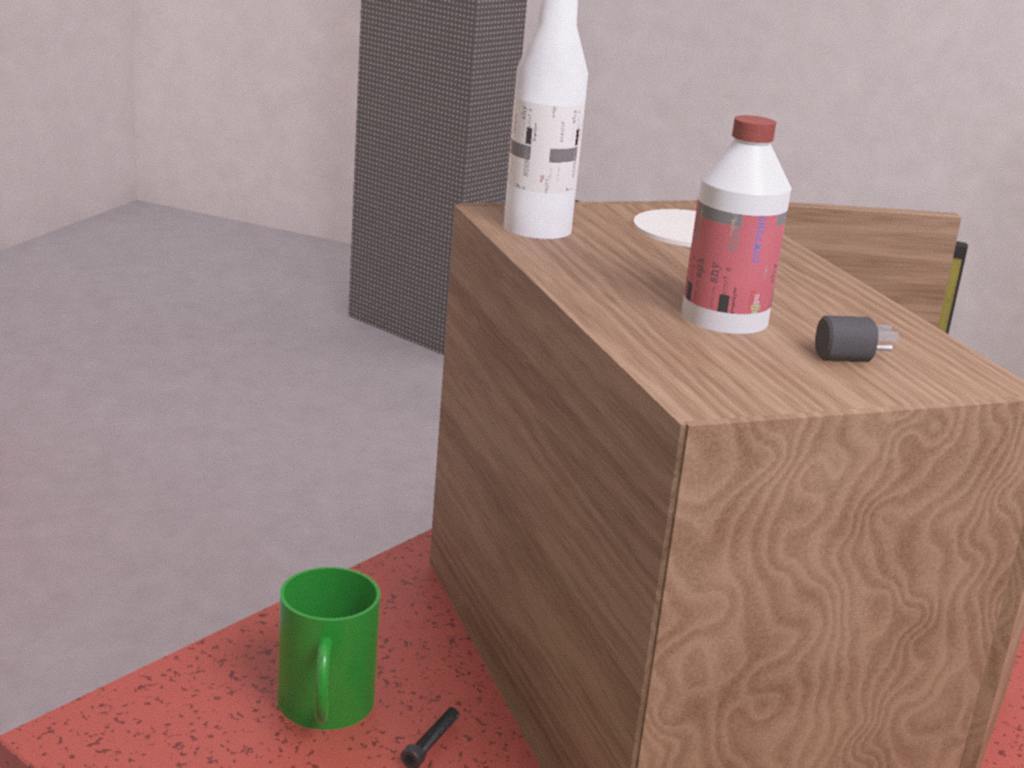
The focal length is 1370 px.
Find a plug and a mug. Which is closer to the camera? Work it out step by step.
Plug: pixel (851, 338), depth ~ 95.2 cm
Mug: pixel (328, 648), depth ~ 109.0 cm
Comparison: 95.2 < 109.0
Closer to the camera: plug
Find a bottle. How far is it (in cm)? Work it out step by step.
Location: (737, 233)
Opposite edges: (722, 331), (756, 116)
Apparent span = sqrt((756 - 722)**2 + (331 - 116)**2) = 218 px
Actual span ~ 15.5 cm
Depth = focal length * actual span / apparent span = 1370 * 15.5 / 218 = 97.4 cm
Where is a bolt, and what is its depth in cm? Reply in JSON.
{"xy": [428, 739], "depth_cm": 112.0}
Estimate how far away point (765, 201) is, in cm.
96.7
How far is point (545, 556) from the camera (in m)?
1.083
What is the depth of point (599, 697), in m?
0.995
